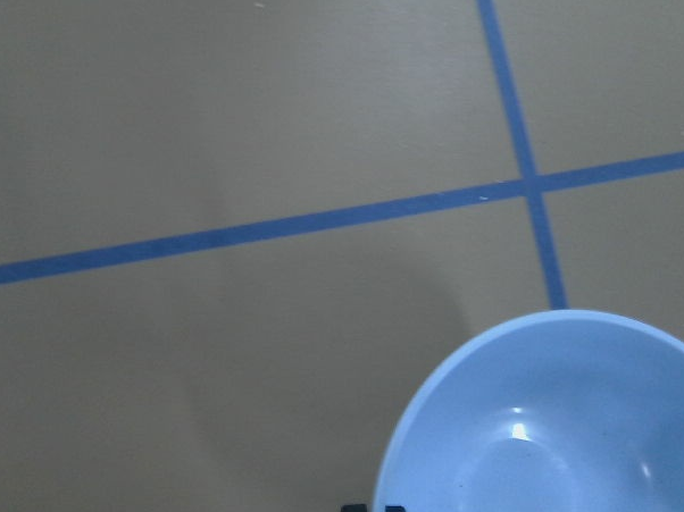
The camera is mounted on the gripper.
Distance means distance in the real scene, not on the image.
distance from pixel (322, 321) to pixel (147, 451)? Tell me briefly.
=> Straight line: 10.7 cm.
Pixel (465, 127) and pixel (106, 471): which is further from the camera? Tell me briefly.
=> Probably pixel (465, 127).
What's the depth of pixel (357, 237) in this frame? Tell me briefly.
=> Close to 28.3 cm.
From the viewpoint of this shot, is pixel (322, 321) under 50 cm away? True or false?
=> True
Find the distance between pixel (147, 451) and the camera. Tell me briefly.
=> Roughly 26.0 cm.
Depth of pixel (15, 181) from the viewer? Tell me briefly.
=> Maybe 26.9 cm.
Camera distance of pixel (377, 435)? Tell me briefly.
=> 26.9 cm from the camera.
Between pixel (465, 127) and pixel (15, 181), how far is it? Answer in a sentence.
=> I get 24.2 cm.
